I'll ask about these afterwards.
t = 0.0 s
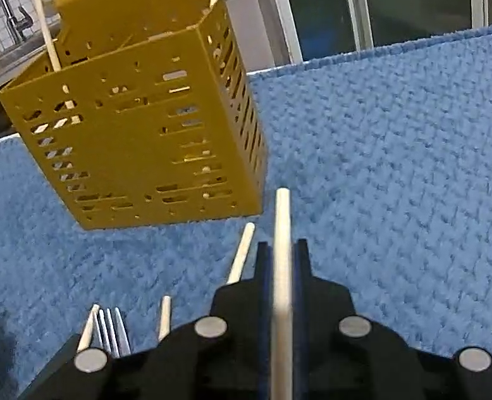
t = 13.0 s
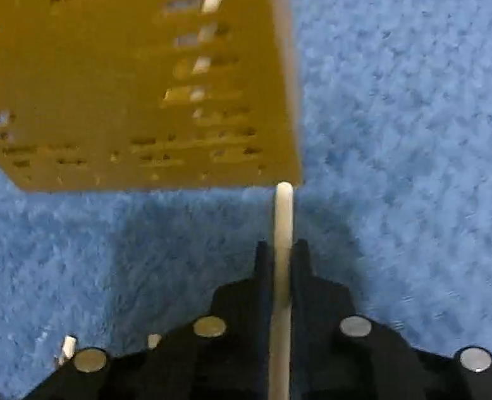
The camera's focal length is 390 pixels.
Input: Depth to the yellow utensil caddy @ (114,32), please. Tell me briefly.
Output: The yellow utensil caddy @ (114,32) sits 10.0 centimetres from the camera.
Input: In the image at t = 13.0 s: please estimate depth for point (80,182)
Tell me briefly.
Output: The camera sees point (80,182) at a depth of 17.2 centimetres.
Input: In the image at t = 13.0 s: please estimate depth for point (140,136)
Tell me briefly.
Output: The distance between the lens and point (140,136) is 14.0 centimetres.
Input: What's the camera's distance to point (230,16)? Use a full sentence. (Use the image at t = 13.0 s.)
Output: The distance from the camera to point (230,16) comes out to 9.5 centimetres.
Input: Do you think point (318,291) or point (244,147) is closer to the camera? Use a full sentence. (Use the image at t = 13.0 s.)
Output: The nearer to the camera, of point (318,291) and point (244,147), is point (318,291).
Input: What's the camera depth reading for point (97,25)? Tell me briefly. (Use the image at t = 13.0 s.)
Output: The range from the camera to point (97,25) is 9.8 centimetres.
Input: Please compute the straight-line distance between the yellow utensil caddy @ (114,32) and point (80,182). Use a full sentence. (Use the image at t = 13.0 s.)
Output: Between the yellow utensil caddy @ (114,32) and point (80,182), the distance is 9.1 centimetres.
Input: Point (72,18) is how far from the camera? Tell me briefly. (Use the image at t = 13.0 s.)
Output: The distance between the lens and point (72,18) is 9.6 centimetres.
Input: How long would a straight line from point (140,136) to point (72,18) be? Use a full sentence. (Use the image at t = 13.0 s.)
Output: A string stretched from point (140,136) to point (72,18) would measure 5.3 centimetres.
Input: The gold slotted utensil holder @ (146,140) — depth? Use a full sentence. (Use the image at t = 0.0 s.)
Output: The estimated depth of the gold slotted utensil holder @ (146,140) from the camera is 22.7 centimetres.
